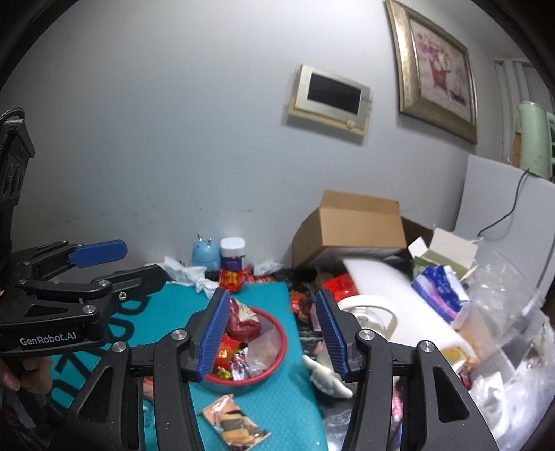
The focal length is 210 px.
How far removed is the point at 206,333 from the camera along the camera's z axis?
79 mm

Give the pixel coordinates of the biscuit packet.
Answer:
(236, 423)

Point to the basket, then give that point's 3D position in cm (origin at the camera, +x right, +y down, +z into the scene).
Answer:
(259, 357), at (-2.1, 18.7, 29.4)

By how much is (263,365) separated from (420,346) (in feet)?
0.930

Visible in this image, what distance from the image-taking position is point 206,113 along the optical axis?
0.477 metres

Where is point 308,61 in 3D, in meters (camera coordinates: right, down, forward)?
(0.098, -0.487, 0.441)

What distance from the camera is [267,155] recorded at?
0.547m

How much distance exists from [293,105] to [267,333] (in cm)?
52.7

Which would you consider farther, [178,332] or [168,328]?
[168,328]

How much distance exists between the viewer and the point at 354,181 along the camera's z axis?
604 millimetres

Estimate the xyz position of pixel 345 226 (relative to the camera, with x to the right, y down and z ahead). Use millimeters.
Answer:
(156, -22, 441)

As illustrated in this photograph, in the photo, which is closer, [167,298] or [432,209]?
[167,298]

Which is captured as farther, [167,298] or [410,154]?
[410,154]

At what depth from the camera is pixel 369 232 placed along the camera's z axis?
0.447 meters

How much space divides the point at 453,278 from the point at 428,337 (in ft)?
0.633

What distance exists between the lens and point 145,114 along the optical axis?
44.4cm

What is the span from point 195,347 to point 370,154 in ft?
2.200

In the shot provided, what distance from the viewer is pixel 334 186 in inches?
23.71

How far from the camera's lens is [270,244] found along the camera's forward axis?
2.130 ft
